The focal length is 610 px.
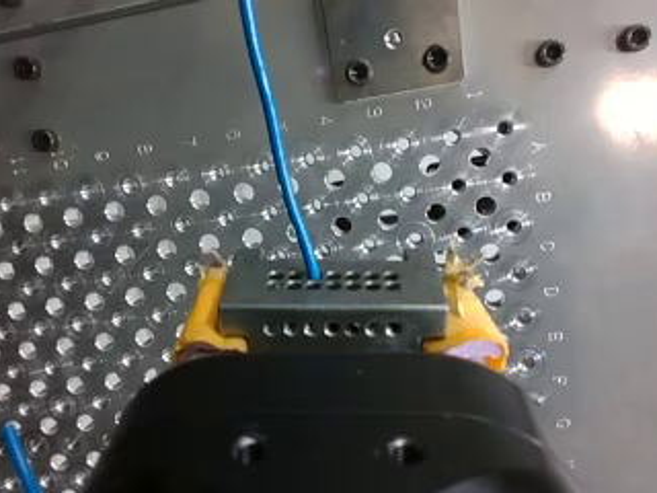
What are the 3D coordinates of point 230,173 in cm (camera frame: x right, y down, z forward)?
(-4.2, -3.1, 26.5)

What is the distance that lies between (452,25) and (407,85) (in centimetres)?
2.7

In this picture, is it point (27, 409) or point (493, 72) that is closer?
point (493, 72)

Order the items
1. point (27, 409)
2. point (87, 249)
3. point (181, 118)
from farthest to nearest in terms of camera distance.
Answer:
1. point (27, 409)
2. point (87, 249)
3. point (181, 118)

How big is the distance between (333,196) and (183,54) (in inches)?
3.35

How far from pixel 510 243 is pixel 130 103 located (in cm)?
17.1

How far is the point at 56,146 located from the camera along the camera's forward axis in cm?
27.3

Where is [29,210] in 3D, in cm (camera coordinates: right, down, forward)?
(-13.6, -1.6, 28.2)

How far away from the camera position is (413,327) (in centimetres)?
11.6

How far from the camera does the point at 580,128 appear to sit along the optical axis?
24.1cm

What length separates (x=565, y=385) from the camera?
26.6 cm

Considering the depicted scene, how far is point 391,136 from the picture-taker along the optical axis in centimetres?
25.2

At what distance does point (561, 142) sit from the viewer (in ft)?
0.797

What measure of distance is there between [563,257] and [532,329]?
0.110ft

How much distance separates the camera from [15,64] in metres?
0.265

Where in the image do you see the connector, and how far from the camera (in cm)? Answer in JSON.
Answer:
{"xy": [329, 294], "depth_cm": 11.9}

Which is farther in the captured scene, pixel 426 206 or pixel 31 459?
pixel 31 459

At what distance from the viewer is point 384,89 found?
0.804 feet

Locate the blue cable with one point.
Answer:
[276,144]
